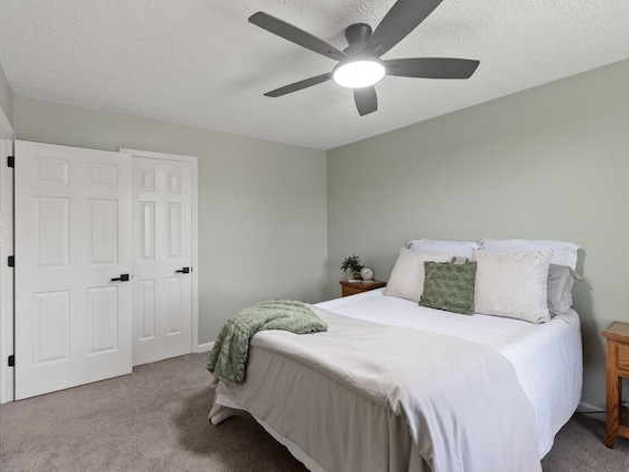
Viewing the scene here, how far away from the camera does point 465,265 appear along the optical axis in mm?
2635

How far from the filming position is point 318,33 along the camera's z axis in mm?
1958

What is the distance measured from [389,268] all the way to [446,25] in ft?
8.30

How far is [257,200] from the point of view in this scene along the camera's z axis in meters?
4.10

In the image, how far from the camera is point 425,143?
356 cm

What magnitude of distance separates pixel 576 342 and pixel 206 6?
2944 mm

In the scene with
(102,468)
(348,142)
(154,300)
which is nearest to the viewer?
(102,468)

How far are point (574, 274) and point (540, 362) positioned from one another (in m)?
0.92

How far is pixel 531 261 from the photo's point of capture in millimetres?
2376

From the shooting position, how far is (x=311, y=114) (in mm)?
3295

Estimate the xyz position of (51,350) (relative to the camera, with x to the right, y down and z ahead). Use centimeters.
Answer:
(-217, 95, 277)

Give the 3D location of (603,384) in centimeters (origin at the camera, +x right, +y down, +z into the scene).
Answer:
(202, 104, 247)

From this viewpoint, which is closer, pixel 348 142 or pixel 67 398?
pixel 67 398

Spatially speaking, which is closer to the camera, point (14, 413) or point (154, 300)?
point (14, 413)

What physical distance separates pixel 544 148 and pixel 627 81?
0.59m

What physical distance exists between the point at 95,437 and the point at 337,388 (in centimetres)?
176

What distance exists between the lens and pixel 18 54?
212 centimetres

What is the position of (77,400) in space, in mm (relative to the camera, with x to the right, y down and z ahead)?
(-1847, 1284, 2627)

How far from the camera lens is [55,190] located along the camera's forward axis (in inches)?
109

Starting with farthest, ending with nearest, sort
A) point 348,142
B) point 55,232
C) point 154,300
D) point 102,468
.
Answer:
point 348,142, point 154,300, point 55,232, point 102,468

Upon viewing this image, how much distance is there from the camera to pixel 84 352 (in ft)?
9.53

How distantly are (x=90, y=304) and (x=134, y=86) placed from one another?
187 centimetres
